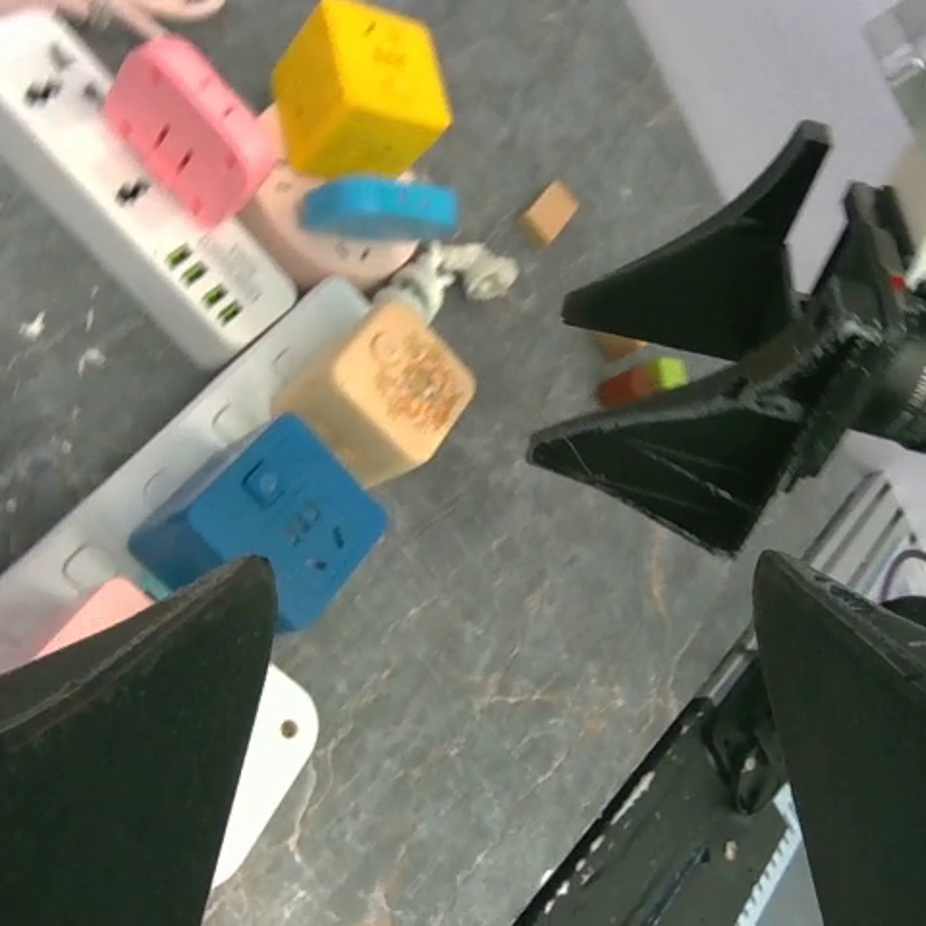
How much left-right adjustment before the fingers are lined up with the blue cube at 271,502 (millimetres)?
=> 84 millimetres to the left
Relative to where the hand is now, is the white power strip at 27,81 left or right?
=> left
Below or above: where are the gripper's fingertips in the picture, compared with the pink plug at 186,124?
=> below
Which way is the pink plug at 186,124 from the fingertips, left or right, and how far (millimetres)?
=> 129 millimetres to the left
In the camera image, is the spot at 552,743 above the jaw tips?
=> no
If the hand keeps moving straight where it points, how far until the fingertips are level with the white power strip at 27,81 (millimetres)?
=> 254 millimetres
